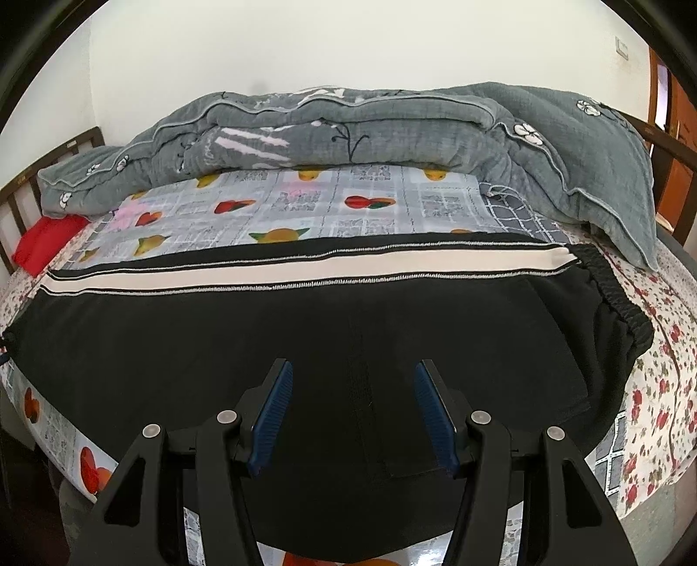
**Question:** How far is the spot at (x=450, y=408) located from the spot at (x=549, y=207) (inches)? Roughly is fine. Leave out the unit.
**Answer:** 20

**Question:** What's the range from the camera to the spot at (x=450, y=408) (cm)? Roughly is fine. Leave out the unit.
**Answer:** 8

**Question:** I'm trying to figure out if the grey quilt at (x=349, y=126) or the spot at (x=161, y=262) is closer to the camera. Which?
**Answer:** spot at (x=161, y=262)

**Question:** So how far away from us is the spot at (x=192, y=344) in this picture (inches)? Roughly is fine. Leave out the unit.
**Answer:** 8

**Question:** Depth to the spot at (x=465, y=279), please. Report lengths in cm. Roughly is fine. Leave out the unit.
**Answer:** 24

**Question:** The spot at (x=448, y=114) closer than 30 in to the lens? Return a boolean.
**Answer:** True

